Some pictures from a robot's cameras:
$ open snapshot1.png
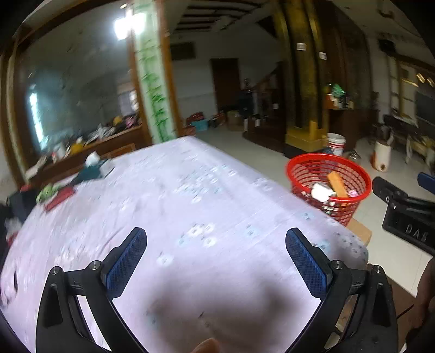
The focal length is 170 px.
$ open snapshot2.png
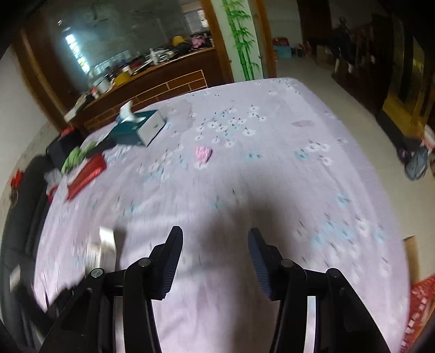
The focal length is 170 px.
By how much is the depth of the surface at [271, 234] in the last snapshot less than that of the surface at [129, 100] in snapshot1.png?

0.900 m

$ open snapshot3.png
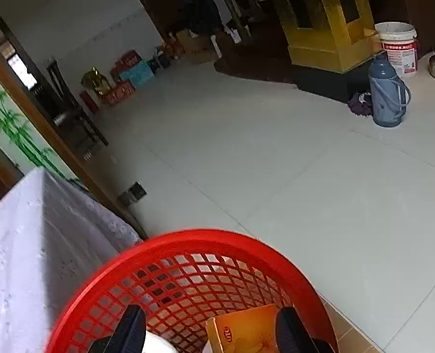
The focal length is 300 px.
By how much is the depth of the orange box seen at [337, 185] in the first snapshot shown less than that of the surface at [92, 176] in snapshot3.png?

0.974 m

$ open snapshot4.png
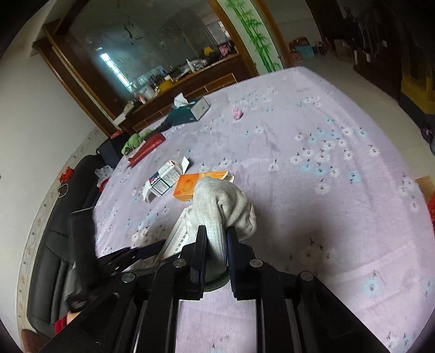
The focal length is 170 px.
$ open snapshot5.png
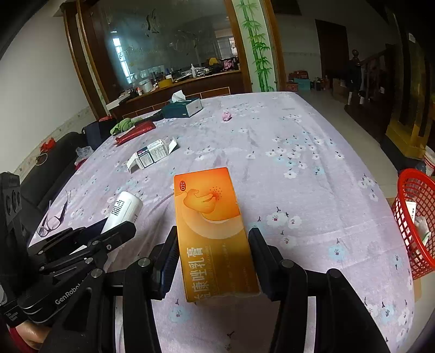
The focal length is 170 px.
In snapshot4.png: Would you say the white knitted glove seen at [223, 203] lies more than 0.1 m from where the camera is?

yep

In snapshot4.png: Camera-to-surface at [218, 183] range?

0.129 m

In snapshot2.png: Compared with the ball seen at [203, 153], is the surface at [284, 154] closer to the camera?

yep

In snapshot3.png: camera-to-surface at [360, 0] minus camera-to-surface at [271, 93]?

-0.724 m

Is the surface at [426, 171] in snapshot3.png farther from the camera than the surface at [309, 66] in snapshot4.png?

nope

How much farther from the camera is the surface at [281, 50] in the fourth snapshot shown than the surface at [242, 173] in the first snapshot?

0.340 m

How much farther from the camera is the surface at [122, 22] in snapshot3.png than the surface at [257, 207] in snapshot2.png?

3.846 m

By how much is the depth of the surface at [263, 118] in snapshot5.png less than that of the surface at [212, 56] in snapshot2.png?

0.237 m

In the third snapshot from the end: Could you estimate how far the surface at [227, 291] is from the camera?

0.216 m

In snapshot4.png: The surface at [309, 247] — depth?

0.158 m

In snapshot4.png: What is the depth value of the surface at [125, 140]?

1.338 m

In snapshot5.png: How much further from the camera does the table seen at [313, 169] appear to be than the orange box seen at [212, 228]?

0.139 m

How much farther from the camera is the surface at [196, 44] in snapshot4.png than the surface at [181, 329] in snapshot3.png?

0.669 m

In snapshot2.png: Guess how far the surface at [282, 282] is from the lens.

0.065 m

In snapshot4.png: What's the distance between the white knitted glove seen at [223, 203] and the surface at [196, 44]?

1.345 m

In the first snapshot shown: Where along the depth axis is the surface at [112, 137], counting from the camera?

1.011 m

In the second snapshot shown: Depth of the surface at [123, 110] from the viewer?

0.357 m

